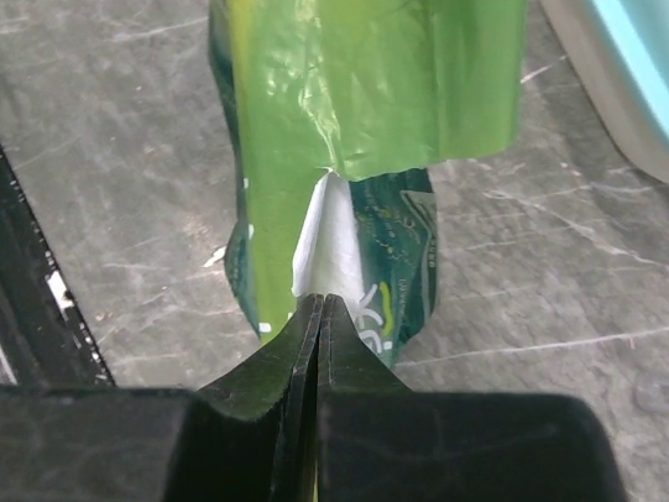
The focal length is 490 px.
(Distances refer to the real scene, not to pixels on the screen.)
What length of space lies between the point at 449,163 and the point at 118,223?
9.90 inches

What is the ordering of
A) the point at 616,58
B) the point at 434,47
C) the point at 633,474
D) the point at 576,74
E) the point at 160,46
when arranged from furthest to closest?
the point at 160,46
the point at 576,74
the point at 633,474
the point at 616,58
the point at 434,47

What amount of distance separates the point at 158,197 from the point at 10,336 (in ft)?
0.496

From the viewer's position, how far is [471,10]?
11.3 cm

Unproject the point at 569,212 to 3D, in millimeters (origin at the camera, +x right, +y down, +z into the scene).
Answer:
(167, -28, 342)

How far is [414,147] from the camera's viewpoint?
0.415 ft

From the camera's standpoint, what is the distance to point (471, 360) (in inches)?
13.24

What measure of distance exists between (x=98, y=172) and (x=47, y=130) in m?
0.056

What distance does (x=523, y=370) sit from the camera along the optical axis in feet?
1.091

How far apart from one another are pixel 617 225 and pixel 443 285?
0.427 feet

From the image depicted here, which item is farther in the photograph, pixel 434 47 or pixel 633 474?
pixel 633 474

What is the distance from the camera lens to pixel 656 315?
1.080ft

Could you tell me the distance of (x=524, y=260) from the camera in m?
0.341

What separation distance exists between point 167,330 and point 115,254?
2.79 inches

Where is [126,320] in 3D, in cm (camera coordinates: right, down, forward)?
(-15.3, 5.2, 36.0)

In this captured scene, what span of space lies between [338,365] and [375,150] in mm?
63

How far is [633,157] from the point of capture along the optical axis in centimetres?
32.0

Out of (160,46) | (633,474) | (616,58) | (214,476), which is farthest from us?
(160,46)

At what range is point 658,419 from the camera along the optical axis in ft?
1.056

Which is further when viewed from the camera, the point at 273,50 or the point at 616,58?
the point at 616,58

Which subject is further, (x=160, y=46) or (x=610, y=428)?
(x=160, y=46)

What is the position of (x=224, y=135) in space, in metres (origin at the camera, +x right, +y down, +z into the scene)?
(-0.083, -0.088, 0.369)

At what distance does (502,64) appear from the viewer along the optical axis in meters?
0.116
